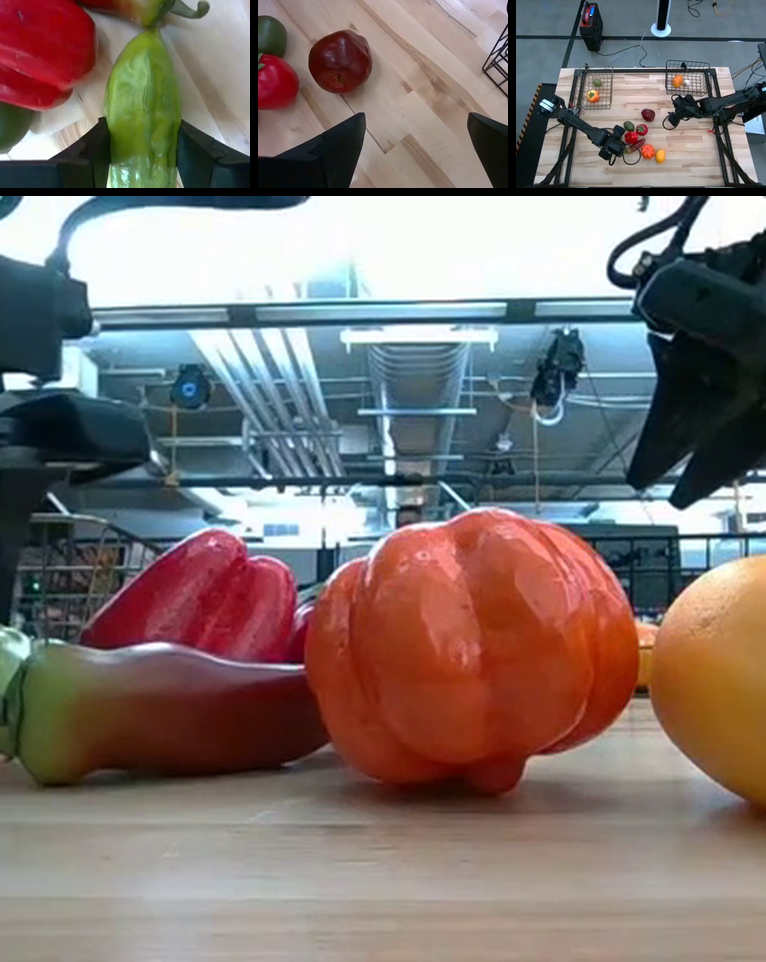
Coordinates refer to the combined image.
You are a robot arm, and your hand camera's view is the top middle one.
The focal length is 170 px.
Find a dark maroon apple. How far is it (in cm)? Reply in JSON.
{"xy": [339, 61], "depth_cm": 18.9}
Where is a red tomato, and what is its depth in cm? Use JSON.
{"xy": [268, 80], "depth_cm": 19.1}
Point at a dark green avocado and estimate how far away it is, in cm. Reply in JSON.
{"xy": [263, 34], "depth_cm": 23.2}
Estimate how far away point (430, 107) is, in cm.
24.1
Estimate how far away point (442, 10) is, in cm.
30.0
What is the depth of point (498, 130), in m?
0.078
